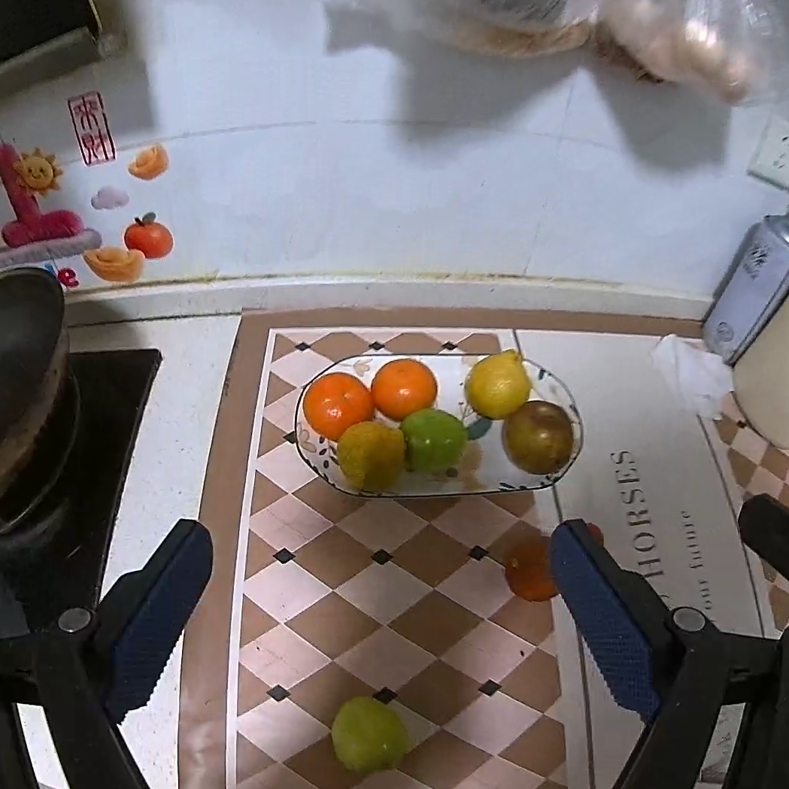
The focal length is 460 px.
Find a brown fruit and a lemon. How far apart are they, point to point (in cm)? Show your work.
Brown fruit: pixel (539, 436), depth ≈ 37.2 cm
Lemon: pixel (498, 383), depth ≈ 40.7 cm
Offset in the image plane ≈ 5.3 cm
Depth offset = 40.7 - 37.2 = 3.5 cm
Total distance = sqrt(offset in the image plane^2 + depth offset^2) = sqrt(5.3^2 + 3.5^2) = 6.4 cm
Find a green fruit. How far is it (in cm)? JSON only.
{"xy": [368, 733], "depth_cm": 24.7}
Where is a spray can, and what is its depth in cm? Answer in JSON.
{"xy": [752, 282], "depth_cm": 42.9}
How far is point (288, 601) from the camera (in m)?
0.344
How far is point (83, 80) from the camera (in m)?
0.292
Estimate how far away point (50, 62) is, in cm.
20.8
